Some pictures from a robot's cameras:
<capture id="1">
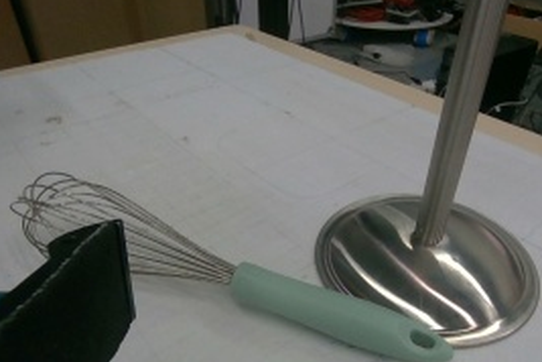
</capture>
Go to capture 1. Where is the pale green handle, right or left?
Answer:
Right
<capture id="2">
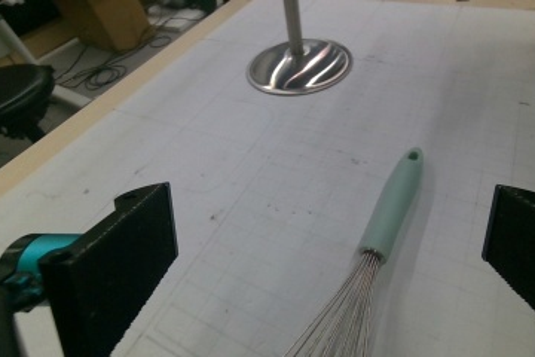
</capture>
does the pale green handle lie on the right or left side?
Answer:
Right
